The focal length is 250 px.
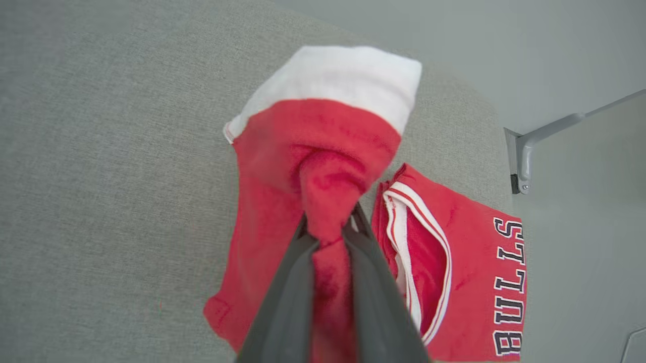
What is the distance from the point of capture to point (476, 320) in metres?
0.247

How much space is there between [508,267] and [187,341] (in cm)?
32.9

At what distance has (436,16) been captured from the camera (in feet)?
1.711

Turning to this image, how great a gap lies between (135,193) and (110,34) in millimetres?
156

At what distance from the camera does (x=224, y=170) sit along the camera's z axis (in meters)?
0.220

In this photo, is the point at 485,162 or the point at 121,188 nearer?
the point at 121,188

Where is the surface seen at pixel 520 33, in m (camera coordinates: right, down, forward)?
(0.428, -0.318, 0.516)

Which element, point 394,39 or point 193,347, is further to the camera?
point 394,39

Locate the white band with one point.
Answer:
(343, 81)

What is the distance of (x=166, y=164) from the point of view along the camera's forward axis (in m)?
0.207

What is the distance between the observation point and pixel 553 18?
18.55 inches

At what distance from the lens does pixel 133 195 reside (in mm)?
194

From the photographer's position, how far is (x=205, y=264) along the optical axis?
20.0 cm

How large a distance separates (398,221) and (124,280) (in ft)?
0.766

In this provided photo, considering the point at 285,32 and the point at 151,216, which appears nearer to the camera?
the point at 151,216

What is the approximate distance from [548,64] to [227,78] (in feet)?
2.405

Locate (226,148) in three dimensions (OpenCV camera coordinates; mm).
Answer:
(-87, -29, 226)

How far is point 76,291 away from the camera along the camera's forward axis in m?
0.171
